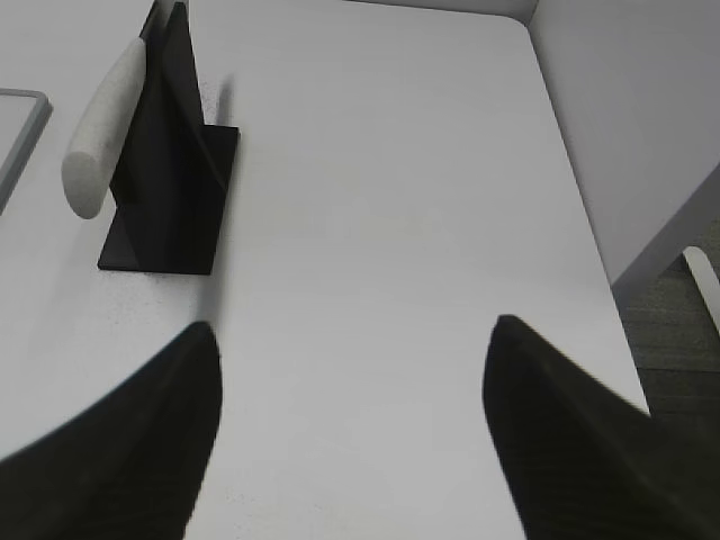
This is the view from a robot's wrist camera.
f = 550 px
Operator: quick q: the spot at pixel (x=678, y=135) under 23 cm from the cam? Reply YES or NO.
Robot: NO
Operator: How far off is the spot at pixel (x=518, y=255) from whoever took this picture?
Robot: 44.3 cm
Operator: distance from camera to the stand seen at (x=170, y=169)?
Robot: 38.5 cm
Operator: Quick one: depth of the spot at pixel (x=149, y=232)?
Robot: 36.3 cm
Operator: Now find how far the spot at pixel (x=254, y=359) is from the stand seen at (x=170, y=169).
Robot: 14.4 cm
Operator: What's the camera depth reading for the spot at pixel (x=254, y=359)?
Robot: 36.9 cm
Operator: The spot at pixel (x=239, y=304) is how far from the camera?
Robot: 39.2 cm
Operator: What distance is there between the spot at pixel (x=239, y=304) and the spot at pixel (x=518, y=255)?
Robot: 22.1 cm
